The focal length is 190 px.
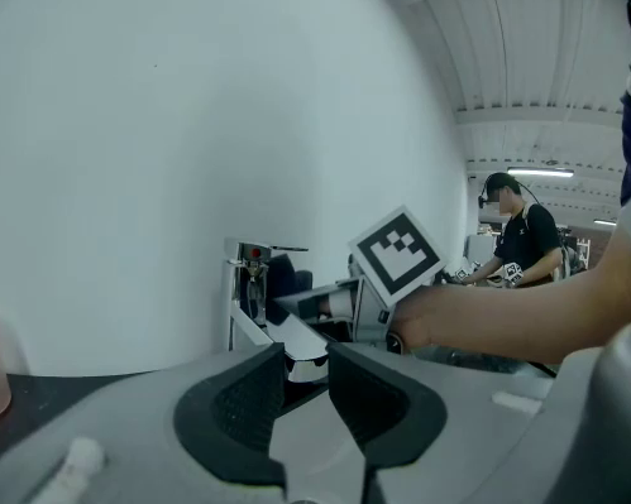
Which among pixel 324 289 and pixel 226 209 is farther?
pixel 226 209

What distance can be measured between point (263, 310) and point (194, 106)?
263mm

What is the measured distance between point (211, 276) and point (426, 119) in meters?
1.262

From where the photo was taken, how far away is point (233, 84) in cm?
20.5

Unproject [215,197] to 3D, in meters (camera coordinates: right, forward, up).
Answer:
(-0.127, 0.220, 0.070)

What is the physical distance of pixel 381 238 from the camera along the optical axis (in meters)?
0.165

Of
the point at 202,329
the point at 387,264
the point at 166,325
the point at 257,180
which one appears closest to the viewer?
the point at 387,264

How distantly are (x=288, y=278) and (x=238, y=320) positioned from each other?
77mm

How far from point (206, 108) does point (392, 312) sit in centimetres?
31.6

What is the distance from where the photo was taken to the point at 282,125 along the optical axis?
10.86 inches

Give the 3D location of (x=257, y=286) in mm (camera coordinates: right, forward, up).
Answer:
(-59, 186, -35)

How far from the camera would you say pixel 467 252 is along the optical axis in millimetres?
3214

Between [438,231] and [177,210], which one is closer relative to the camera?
[177,210]

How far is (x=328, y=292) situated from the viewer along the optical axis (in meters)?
0.184

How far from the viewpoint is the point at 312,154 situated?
0.328 meters

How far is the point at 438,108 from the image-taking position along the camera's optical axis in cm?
112.6

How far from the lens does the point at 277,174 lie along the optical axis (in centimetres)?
28.3
